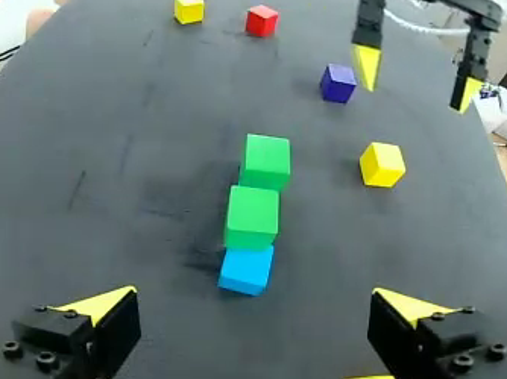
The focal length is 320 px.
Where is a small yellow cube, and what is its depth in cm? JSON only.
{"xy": [188, 6], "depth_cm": 37.0}
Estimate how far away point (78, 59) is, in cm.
32.2
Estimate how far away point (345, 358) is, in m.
0.203
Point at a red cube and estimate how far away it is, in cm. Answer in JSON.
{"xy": [263, 18], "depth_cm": 37.5}
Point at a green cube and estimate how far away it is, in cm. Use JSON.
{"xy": [254, 206], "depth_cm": 19.4}
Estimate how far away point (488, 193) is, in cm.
32.2
